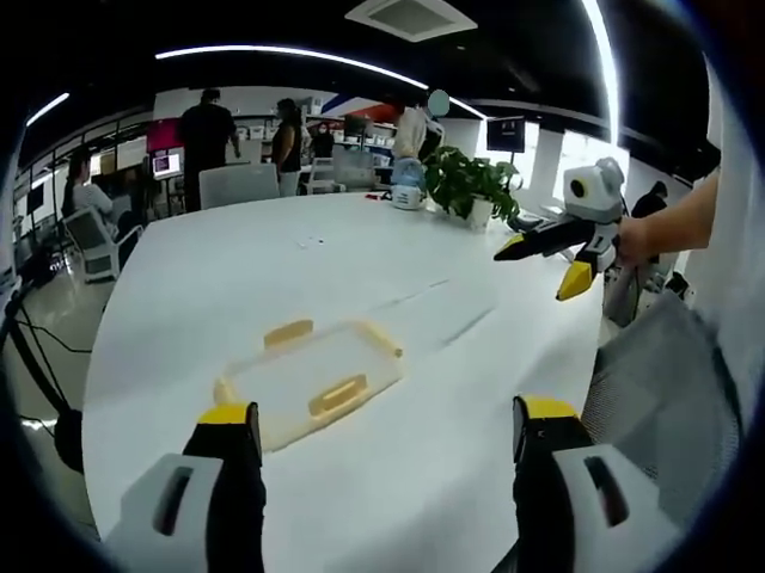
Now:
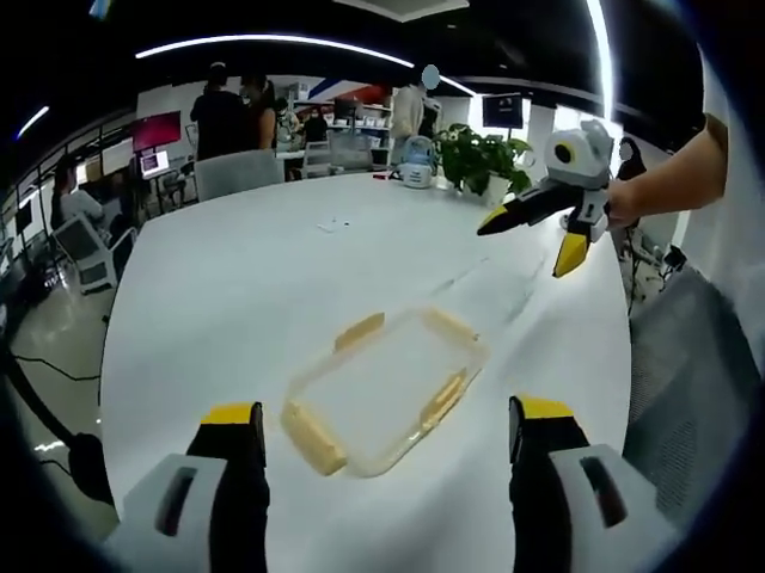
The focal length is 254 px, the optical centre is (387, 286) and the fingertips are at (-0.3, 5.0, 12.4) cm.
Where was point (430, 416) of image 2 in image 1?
[322, 411]
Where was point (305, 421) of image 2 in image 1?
[230, 397]
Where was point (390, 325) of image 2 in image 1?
[323, 332]
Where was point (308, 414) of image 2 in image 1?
[233, 392]
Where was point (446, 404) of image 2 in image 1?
[342, 404]
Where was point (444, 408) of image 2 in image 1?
[339, 408]
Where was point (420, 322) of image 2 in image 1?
[353, 333]
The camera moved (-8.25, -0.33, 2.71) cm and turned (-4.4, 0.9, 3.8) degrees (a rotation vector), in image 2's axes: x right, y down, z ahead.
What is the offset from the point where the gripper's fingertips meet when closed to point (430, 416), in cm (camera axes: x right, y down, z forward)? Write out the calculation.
Match in image 1: (322, 411)
Lens distortion: too large to triangulate
Depth ≈ 16.7 cm
Right of the camera ≈ 3.2 cm
Down from the camera ≈ 9.6 cm
From the fingertips = (right, down, depth) − fingertips = (3.2, 9.6, 16.7) − (-0.3, 5.0, 12.4) = (3.5, 4.6, 4.3) cm
Between the fingers? no
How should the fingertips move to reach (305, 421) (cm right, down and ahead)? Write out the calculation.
Match in image 1: (230, 397)
Lens distortion: too large to triangulate
Depth ≈ 15.7 cm
Right of the camera ≈ -5.9 cm
Down from the camera ≈ 9.8 cm
From the fingertips = (right, down, depth) − fingertips = (-5.9, 9.8, 15.7) − (-0.3, 5.0, 12.4) = (-5.6, 4.8, 3.3) cm
Between the fingers? no
